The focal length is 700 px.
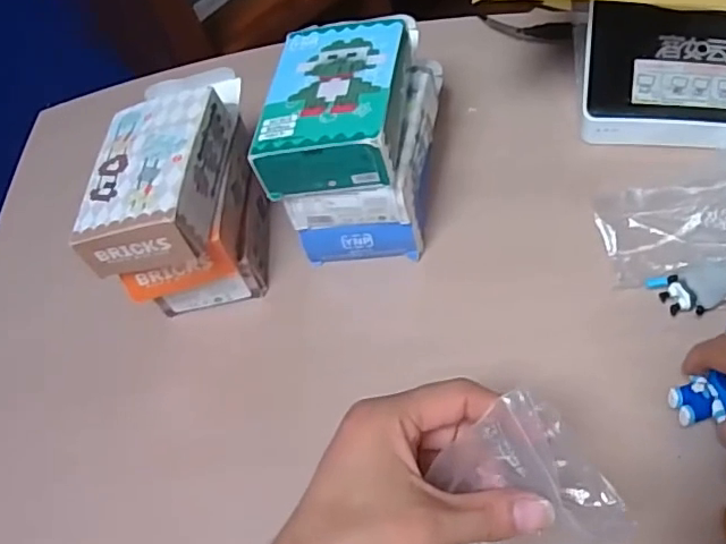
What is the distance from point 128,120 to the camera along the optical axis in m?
0.46

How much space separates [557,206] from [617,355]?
0.12m

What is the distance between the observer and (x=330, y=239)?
0.47 metres

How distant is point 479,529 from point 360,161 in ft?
0.69

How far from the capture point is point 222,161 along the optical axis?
456 millimetres

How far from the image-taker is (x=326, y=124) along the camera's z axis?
399mm

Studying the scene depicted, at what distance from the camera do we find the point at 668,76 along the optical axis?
0.45m

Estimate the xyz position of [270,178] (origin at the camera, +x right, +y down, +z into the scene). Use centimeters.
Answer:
(-5.7, -5.8, 41.9)

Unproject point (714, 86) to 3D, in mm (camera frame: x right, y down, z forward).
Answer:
(239, -147, 449)

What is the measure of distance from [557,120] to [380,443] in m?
0.32

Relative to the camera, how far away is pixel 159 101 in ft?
1.48

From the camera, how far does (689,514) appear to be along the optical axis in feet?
1.14

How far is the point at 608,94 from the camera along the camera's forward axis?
47.3 cm

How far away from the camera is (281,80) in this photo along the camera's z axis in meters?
0.43

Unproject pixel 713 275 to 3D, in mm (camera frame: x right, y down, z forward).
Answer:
(219, -4, 405)
